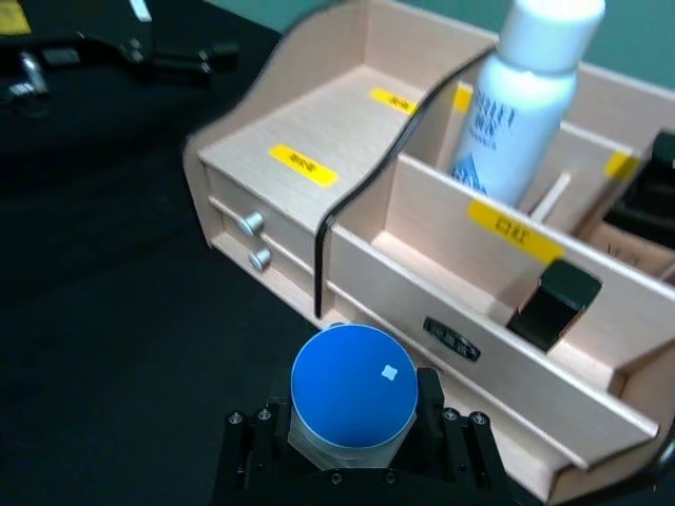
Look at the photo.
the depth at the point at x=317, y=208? about 23.6 centimetres
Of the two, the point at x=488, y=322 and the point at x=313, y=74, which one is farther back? the point at x=313, y=74
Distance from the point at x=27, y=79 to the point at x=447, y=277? about 28.7 centimetres
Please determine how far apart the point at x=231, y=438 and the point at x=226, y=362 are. about 13.5 centimetres
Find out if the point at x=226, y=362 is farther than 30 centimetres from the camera no
